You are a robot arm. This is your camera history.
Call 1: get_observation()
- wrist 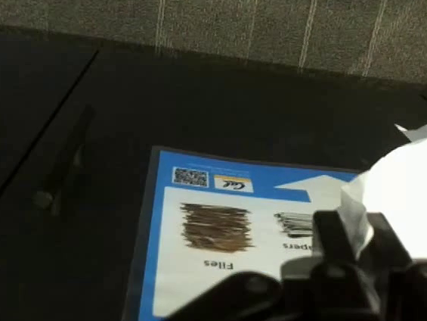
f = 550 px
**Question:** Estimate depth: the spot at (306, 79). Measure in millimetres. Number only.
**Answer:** 773

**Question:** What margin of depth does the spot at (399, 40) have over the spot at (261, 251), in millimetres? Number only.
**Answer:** 524

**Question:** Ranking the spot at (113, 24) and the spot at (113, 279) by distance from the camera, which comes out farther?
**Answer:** spot at (113, 24)

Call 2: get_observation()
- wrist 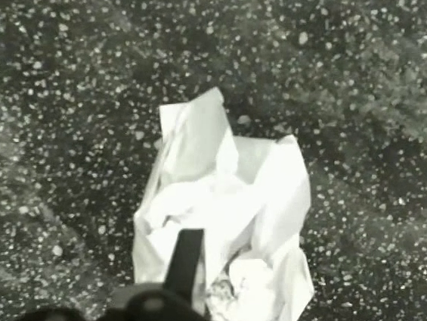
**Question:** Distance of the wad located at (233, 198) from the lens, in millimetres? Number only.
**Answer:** 175

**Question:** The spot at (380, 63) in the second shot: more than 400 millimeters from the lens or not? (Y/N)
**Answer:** N

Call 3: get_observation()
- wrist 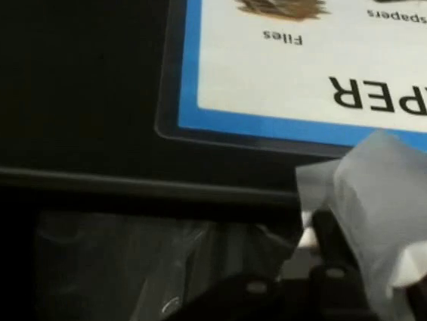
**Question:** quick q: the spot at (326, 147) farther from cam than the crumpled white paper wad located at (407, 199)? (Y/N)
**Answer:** Y

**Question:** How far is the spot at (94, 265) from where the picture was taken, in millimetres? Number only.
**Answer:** 268

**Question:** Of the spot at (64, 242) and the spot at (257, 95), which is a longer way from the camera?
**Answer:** spot at (64, 242)

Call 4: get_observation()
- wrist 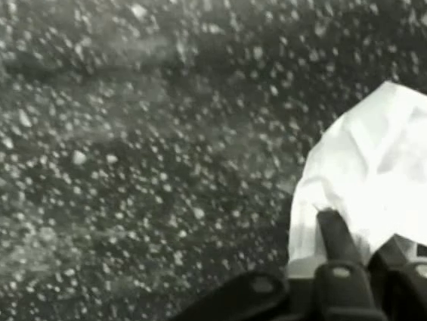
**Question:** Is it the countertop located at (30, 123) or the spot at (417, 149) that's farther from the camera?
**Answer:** countertop located at (30, 123)

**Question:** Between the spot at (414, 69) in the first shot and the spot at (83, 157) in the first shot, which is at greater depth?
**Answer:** spot at (414, 69) in the first shot

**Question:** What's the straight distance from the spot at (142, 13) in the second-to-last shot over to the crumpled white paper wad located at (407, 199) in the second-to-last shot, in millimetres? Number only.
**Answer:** 146

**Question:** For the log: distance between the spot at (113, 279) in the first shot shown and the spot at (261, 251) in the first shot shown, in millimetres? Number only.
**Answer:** 96

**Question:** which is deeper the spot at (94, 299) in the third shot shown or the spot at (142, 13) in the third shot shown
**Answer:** spot at (94, 299) in the third shot shown

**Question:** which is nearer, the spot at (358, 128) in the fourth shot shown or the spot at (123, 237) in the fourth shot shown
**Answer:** spot at (358, 128) in the fourth shot shown

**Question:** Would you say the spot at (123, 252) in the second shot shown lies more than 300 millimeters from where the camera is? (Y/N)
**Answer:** N

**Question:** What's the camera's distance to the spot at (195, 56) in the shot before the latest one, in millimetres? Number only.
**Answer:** 225

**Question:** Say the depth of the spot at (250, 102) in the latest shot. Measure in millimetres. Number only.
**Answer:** 171

